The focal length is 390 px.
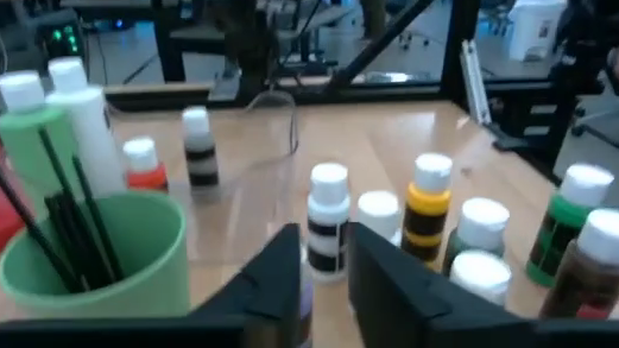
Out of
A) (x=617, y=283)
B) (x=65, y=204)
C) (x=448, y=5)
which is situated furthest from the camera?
(x=448, y=5)

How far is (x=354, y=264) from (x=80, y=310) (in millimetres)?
139

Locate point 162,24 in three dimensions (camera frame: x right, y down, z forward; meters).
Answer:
(-0.414, -0.421, 1.046)

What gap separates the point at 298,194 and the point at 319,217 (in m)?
0.152

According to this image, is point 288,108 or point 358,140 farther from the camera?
point 288,108

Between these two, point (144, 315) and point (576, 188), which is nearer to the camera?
point (144, 315)

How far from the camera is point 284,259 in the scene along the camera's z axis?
0.264 ft

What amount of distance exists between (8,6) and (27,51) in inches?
19.98

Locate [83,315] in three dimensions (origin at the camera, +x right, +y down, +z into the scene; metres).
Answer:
(-0.102, 0.064, 0.167)

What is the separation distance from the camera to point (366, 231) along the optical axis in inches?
3.97

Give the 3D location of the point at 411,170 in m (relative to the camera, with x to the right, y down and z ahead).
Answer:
(0.128, -0.005, 0.495)

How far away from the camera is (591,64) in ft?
2.314

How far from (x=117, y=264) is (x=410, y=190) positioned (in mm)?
221

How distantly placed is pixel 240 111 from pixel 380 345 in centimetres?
62.5

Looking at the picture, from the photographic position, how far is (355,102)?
2.292 ft

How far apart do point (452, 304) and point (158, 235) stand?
20.1 centimetres

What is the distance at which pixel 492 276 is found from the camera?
0.649ft

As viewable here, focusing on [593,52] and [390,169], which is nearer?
[390,169]

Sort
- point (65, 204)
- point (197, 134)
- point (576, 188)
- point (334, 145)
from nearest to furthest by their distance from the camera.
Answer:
point (65, 204)
point (576, 188)
point (197, 134)
point (334, 145)

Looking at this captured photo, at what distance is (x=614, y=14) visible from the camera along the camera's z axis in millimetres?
649

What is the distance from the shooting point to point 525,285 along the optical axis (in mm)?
328

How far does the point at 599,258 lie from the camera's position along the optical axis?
238mm

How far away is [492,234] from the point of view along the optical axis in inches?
9.48
